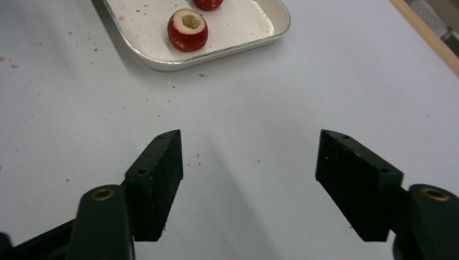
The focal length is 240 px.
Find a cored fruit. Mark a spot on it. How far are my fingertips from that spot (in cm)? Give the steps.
Where the fingertips would meet: at (247, 147), depth ≈ 11.2 cm
Cored fruit: at (186, 25), depth ≈ 18.2 cm
Forward = object depth - fingertip depth = 18.2 - 11.2 = 7.0 cm
Right of the fingertips ≈ -4.1 cm
Down from the fingertips ≈ -9.0 cm
Total distance = √(forward² + right² + down²) = √(7.0² + (-4.1)² + (-9.0)²) = 12.1 cm
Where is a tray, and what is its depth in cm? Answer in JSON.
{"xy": [247, 23], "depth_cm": 22.0}
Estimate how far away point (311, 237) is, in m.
0.157
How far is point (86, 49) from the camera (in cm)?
16.5
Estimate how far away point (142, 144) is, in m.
0.150
